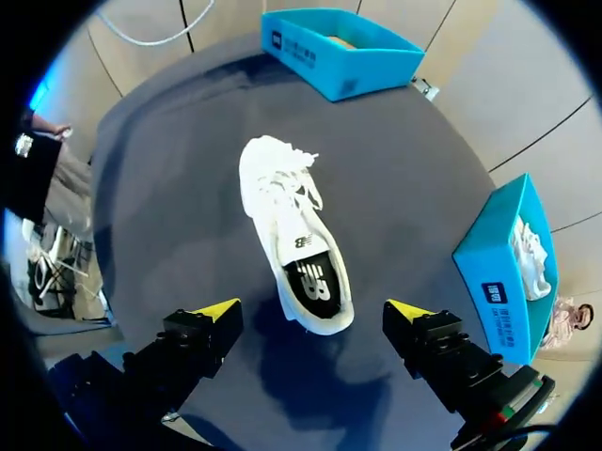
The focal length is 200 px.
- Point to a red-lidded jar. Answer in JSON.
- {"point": null}
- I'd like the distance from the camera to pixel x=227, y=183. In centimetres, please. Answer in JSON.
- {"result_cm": 30}
